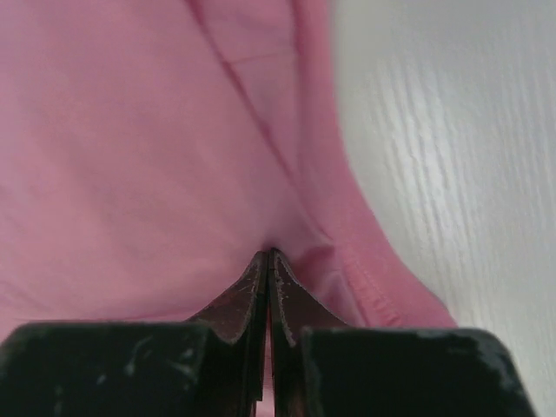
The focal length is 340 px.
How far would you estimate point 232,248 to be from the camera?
0.152 m

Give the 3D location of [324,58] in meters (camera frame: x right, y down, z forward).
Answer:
(0.017, -0.056, 0.124)

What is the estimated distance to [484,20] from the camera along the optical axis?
0.117 m

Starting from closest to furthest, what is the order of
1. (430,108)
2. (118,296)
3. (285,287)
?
(285,287) → (430,108) → (118,296)

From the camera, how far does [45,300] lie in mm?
174

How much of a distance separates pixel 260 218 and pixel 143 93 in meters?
0.068

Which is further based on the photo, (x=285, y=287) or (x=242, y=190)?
(x=242, y=190)

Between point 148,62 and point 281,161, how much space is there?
0.063 metres

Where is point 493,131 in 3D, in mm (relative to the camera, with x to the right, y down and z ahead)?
(83, -31, 129)

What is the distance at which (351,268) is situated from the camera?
0.492 feet

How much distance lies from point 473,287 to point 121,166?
0.535 feet

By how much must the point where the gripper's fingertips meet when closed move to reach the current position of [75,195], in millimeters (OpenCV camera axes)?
(-86, -27, 1)

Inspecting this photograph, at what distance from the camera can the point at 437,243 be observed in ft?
0.482

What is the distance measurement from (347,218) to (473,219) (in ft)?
0.173

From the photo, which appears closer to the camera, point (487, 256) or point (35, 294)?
point (487, 256)

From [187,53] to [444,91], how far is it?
0.318ft

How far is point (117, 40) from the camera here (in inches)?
4.93

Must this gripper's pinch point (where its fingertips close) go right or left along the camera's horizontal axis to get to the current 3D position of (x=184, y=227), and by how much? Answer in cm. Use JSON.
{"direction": "left", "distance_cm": 3.8}

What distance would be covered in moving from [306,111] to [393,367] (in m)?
0.111

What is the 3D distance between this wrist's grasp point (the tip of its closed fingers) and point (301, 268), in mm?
15

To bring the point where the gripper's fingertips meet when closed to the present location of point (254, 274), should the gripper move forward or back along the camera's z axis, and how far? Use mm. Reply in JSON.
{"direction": "back", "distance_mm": 38}

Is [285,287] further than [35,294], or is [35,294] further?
[35,294]

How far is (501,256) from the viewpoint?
14.5cm

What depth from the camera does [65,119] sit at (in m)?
0.138

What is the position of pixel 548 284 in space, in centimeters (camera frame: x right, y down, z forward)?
(11.8, 3.2, 14.6)

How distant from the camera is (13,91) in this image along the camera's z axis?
0.444 ft

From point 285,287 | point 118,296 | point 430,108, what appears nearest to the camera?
point 285,287
